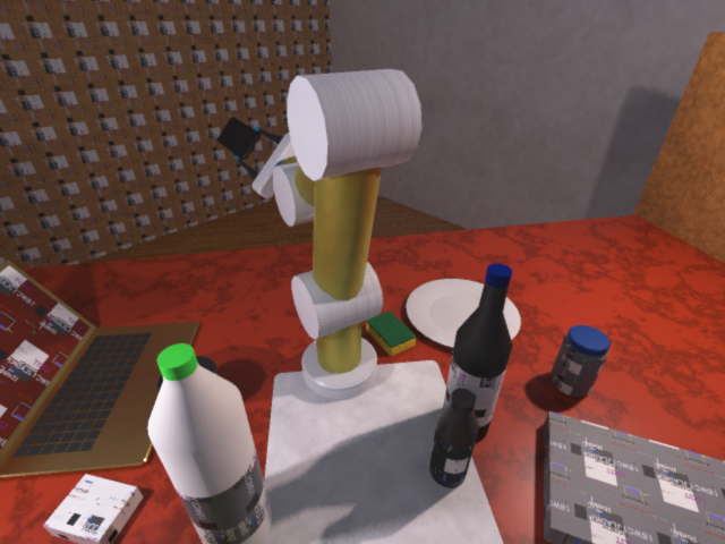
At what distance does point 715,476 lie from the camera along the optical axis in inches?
21.00

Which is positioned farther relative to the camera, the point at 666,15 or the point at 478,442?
the point at 666,15

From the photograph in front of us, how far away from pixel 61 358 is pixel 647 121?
274.5cm

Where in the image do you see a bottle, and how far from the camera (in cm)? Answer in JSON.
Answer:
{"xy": [209, 451], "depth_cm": 35.9}

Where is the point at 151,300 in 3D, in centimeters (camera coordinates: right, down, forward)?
(-50.0, 6.8, 91.9)

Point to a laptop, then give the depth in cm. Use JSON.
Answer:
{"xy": [74, 384], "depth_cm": 69.4}

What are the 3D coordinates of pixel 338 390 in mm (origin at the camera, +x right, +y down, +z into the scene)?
(-42, 203, 664)

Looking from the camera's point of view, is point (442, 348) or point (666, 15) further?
point (666, 15)

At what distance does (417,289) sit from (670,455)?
0.53 metres

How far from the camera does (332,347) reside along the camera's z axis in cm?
65.0

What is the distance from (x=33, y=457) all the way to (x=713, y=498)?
0.96 m

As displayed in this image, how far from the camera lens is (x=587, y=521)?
48.6 cm

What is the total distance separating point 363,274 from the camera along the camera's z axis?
581mm

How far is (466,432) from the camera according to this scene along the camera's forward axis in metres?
0.49

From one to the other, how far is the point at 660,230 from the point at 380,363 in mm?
1058

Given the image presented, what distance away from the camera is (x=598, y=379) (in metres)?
0.72

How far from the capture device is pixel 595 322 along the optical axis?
0.85m

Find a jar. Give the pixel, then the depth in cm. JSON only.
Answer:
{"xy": [580, 360], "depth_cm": 63.9}

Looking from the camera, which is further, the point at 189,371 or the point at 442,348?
the point at 442,348

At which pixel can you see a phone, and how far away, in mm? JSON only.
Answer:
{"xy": [239, 137], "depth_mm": 881}

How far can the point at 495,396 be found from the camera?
559 mm
